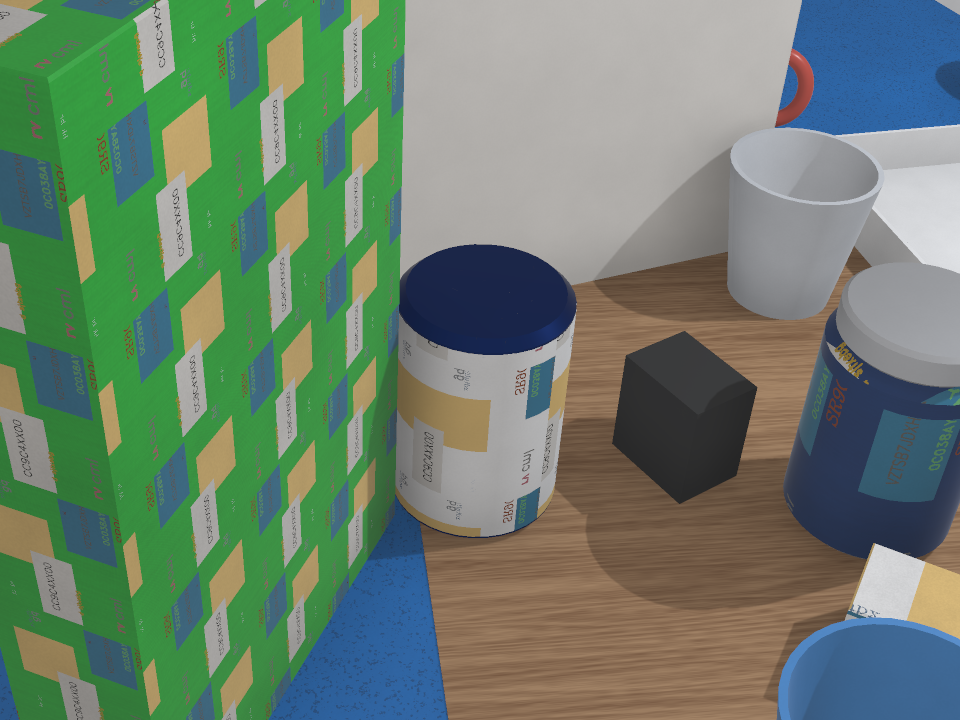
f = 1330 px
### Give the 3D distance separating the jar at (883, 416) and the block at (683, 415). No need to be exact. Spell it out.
Nine centimetres.

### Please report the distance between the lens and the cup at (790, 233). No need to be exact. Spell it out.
Sixty-eight centimetres.

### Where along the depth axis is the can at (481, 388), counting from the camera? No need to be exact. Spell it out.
Fifty-two centimetres.

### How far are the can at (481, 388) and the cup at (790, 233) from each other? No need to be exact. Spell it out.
Twenty-three centimetres.

